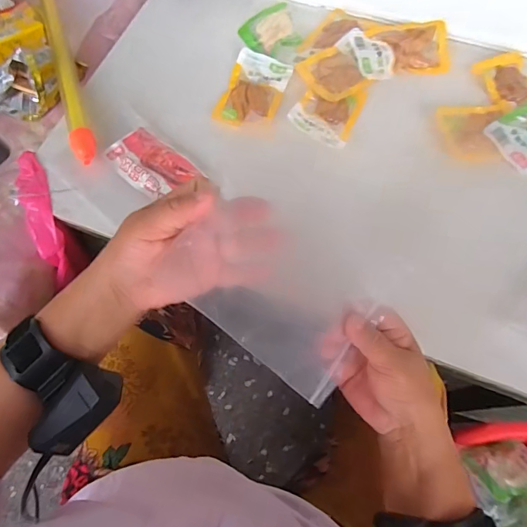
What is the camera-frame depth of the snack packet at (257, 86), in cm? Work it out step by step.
Edge pixels: (264, 54), (233, 126)
Physical span across the view ≈ 10.9 cm
Span in the image = √((264 - 233)² + (126 - 54)²) = 78 px
Focal length ≈ 410 px
Distance from the camera = focal length × physical span / span in the image = 410 × 10.9 / 78 = 57.3 cm
